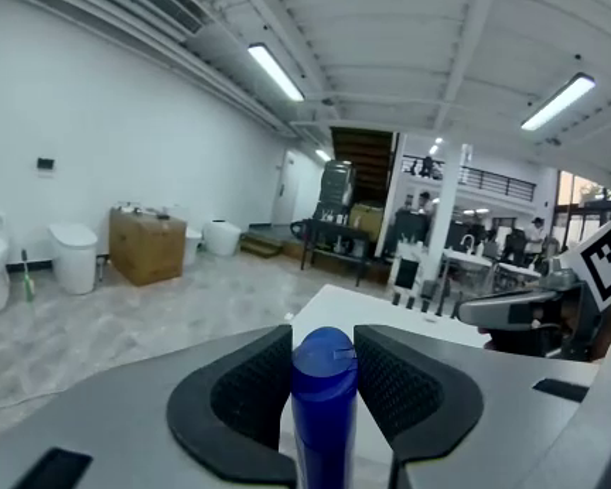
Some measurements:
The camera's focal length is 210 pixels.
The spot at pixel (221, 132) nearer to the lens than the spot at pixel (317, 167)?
yes
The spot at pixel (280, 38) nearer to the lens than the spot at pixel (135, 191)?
yes
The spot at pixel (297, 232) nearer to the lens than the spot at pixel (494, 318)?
no
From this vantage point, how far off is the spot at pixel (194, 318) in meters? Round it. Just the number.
1.7
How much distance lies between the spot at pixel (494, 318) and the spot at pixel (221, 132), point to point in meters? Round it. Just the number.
3.9
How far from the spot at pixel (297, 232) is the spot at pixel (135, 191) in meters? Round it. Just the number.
3.2
